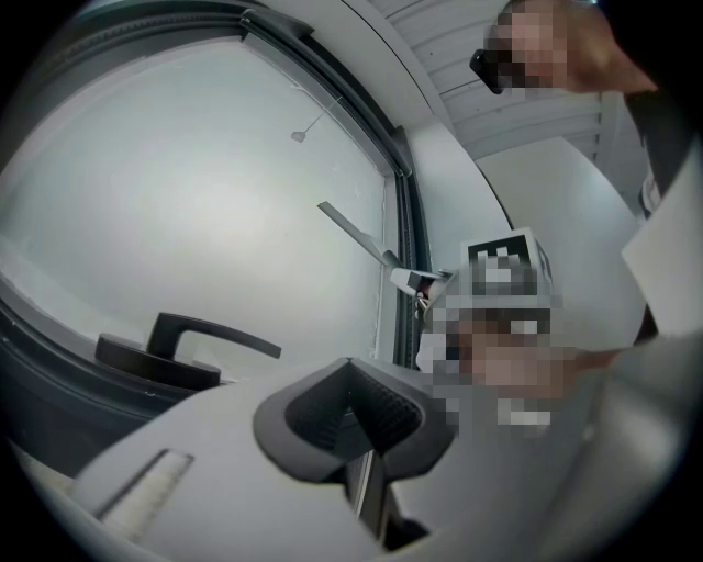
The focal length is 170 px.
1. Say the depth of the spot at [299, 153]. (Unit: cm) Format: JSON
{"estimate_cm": 28.9}
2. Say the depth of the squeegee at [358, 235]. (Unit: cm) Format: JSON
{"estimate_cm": 33.3}
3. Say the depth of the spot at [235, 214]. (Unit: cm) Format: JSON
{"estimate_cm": 18.5}
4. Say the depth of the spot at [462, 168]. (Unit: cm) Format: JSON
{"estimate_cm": 49.3}
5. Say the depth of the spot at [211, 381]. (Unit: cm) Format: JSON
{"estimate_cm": 10.8}
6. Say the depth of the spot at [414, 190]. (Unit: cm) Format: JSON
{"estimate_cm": 55.9}
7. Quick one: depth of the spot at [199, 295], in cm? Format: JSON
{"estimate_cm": 14.1}
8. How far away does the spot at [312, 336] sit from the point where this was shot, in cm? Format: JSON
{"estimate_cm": 24.9}
